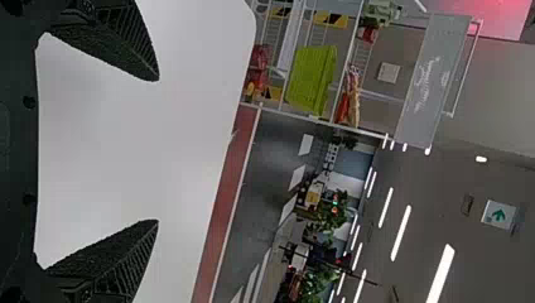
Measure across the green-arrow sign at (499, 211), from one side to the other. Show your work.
Real size ≈ 21.4 cm
Opposite edges: (496, 226), (502, 204)
Size in the image = √((502 − 496)² + (226 − 204)²) = 23 px
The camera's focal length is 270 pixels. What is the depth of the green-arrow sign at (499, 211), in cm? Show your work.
Distance from the camera = focal length × real size / size in the image = 270 × 21.4 / 23 = 251.2 cm
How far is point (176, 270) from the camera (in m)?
0.48
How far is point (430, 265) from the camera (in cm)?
399.5
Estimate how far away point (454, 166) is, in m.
4.24
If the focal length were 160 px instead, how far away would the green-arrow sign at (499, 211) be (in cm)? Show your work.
Distance from the camera = focal length × real size / size in the image = 160 × 21.4 / 23 = 148.9 cm
